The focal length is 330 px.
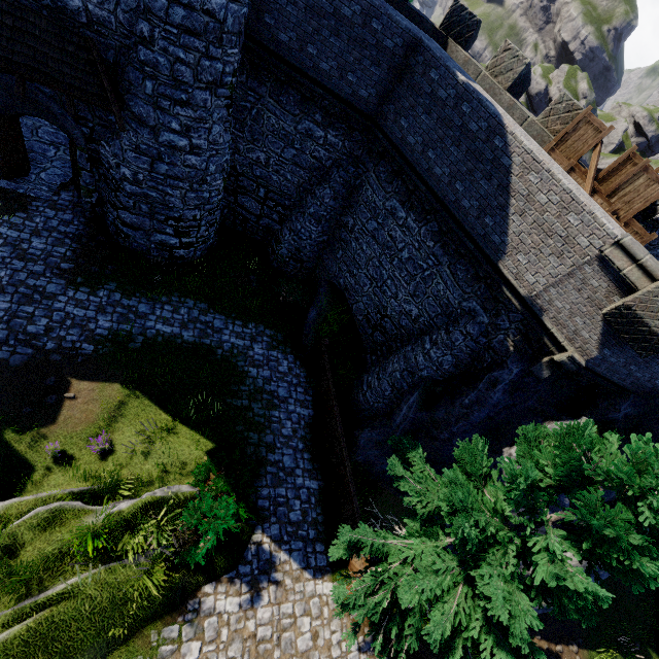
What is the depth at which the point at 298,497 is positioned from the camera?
10.5m

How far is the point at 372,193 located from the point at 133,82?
28.1ft

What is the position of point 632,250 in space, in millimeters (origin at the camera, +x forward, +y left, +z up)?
(7805, -7183, 1866)

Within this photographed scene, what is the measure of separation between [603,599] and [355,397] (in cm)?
1032

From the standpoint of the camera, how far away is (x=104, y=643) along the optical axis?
614 centimetres

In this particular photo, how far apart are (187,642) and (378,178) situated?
14775mm

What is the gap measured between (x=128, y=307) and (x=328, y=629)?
1204 cm

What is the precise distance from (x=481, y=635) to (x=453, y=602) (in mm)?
721

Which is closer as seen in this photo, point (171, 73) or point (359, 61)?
point (171, 73)

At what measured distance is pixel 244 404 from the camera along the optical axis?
39.3 feet

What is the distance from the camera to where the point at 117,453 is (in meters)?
9.54

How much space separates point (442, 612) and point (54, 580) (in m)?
7.61

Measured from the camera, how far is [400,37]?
10.2 meters

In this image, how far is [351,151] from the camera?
44.0 feet

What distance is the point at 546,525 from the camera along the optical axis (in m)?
6.56

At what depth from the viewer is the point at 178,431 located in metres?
10.4

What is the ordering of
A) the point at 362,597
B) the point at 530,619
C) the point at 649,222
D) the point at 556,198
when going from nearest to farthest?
the point at 530,619 → the point at 362,597 → the point at 556,198 → the point at 649,222

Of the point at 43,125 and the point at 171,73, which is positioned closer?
the point at 171,73

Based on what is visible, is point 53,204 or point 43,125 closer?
point 53,204

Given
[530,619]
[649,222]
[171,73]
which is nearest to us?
[530,619]

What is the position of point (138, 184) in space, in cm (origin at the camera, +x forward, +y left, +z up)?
(1175, 681, 516)

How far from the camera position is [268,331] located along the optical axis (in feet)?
48.3

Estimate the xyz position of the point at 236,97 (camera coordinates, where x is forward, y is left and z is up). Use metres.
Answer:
(12.62, 3.57, 8.90)
